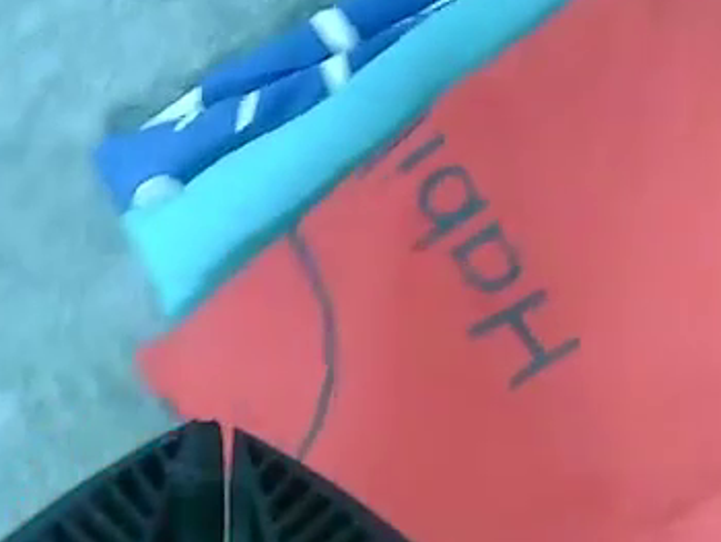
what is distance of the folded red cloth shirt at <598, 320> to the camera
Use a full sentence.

The distance between the lens and the folded red cloth shirt at <598, 320> is 7.4 inches.

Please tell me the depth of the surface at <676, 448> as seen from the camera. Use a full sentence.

From the viewpoint of this photo, the surface at <676, 448> is 7.4 inches away.

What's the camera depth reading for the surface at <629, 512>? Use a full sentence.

The distance between the lens and the surface at <629, 512> is 7.5 inches.

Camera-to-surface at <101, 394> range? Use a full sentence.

The surface at <101, 394> is at a depth of 9.4 inches.

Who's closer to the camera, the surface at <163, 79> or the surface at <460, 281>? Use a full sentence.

Comparing how far the surface at <163, 79> and the surface at <460, 281> are from the camera, the nearer is the surface at <460, 281>.

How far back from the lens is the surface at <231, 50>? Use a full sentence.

The surface at <231, 50> has a depth from the camera of 8.9 inches.

